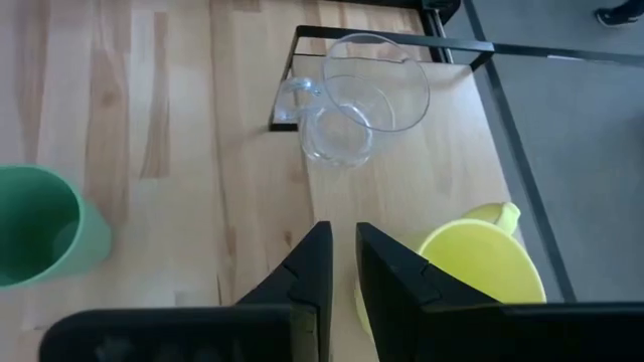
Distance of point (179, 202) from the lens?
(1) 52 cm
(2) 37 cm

(2) 37 cm

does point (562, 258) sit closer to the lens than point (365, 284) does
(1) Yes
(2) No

(2) No

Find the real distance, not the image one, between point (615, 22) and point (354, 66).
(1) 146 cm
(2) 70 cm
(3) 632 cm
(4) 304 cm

(4) 304 cm

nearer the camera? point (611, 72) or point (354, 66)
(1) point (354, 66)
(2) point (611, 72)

(1) point (354, 66)

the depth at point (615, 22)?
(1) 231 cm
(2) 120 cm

(1) 231 cm

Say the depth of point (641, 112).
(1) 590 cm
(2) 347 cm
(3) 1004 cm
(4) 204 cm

(4) 204 cm

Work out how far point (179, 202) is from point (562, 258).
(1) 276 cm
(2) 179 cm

(2) 179 cm

